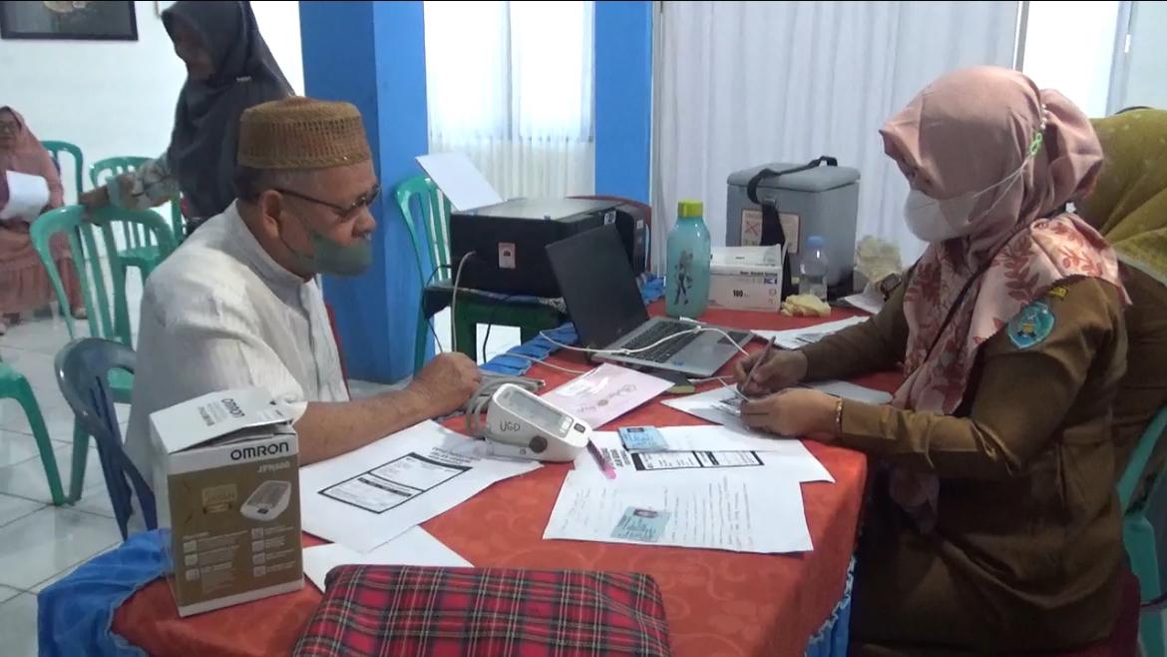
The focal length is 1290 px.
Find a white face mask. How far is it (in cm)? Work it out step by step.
Position in the image: (959, 207)
Endpoints: (912, 233), (1042, 141)
Size in the image = sqrt((1042 - 912)^2 + (233 - 141)^2) = 159 px
Actual size: about 19.6 cm
Distance = focal length * actual size / size in the image = 1290 * 19.6 / 159 = 159.0 cm
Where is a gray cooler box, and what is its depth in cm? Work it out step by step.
Position in the image: (801, 212)
Endpoints: (729, 196), (855, 225)
Size in the image = sqrt((855 - 729)^2 + (225 - 196)^2) = 129 px
Actual size: about 22.6 cm
Distance = focal length * actual size / size in the image = 1290 * 22.6 / 129 = 226.0 cm
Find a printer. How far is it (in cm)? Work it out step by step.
Position in the image: (529, 239)
Endpoints: (452, 255), (647, 220)
Size in the image = sqrt((647 - 452)^2 + (255 - 220)^2) = 198 px
Actual size: about 34.1 cm
Distance = focal length * actual size / size in the image = 1290 * 34.1 / 198 = 222.2 cm
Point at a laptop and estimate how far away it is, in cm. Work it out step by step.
Position in the image: (626, 314)
Endpoints: (548, 248), (711, 374)
Size in the image = sqrt((711 - 548)^2 + (374 - 248)^2) = 206 px
Actual size: about 30.5 cm
Distance = focal length * actual size / size in the image = 1290 * 30.5 / 206 = 191.0 cm
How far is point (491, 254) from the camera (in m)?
2.206
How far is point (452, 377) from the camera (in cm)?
163.7
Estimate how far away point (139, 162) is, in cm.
237.7
